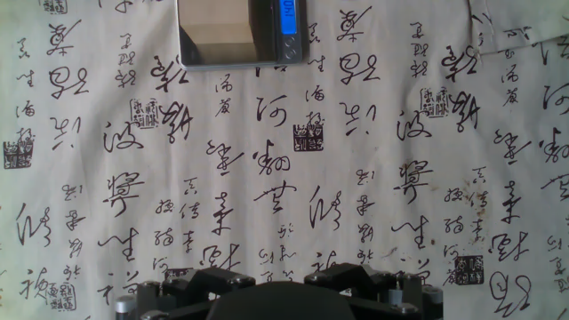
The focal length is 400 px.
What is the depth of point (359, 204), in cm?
41.8
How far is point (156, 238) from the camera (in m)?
0.413
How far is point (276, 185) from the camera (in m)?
0.417
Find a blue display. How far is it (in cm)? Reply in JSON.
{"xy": [285, 28], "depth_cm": 41.0}
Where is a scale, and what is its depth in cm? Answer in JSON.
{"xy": [237, 34], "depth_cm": 36.8}
